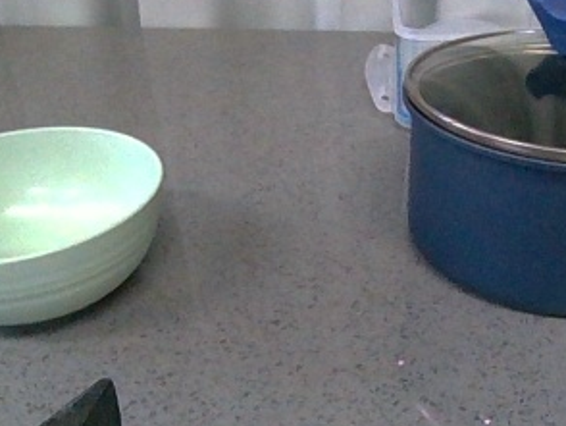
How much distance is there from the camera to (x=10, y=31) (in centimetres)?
81.3

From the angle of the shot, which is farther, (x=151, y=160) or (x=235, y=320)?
(x=151, y=160)

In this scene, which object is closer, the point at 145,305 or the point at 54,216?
the point at 145,305

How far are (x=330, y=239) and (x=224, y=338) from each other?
0.329 feet

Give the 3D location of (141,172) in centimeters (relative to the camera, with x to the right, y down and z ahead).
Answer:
(-7.3, -2.1, 41.1)

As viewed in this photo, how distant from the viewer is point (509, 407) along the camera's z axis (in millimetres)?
309

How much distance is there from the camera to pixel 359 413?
0.313m

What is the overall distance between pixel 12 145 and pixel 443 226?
0.239m

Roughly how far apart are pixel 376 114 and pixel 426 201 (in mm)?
218

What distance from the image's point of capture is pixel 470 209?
1.155 ft

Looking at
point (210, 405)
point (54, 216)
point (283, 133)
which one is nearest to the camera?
point (210, 405)

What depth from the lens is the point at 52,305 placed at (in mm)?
349

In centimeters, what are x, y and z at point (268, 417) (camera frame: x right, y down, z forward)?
(-0.6, 8.4, 31.4)

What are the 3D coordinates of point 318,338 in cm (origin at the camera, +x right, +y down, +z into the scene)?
(1.7, 5.8, 35.7)

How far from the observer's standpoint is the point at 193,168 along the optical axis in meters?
0.519

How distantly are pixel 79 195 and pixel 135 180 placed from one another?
1.73 inches

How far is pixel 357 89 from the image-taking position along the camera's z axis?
0.637 metres

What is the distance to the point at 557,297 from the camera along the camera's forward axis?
1.150ft

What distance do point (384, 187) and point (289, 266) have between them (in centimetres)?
10.4

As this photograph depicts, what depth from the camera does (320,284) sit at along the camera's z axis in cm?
39.5

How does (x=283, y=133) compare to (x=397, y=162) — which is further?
(x=283, y=133)

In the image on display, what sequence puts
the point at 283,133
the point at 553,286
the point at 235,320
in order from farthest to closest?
the point at 283,133 > the point at 235,320 > the point at 553,286

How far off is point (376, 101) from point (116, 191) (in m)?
0.256
